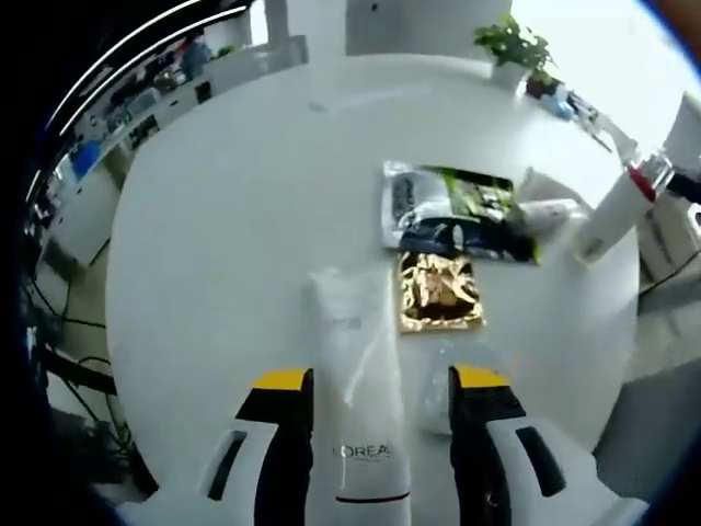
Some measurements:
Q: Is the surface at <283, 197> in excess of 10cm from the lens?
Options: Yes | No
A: Yes
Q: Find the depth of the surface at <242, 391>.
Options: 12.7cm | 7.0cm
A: 12.7cm
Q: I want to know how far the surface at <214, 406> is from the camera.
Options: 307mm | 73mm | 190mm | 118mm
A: 118mm
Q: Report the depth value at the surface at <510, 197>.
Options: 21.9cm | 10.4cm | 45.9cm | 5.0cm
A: 21.9cm
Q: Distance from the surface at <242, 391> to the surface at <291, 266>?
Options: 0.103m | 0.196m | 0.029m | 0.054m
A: 0.103m
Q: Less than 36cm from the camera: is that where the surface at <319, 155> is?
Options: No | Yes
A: Yes
